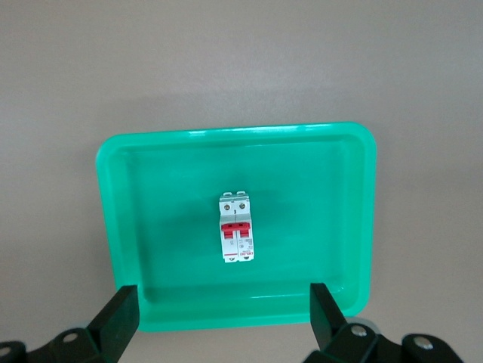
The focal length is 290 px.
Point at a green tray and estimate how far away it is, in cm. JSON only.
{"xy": [151, 189], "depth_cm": 37.8}
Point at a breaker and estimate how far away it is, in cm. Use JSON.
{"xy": [236, 227], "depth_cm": 31.5}
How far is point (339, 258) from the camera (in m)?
0.404
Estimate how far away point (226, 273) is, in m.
0.405
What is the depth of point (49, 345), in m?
0.101
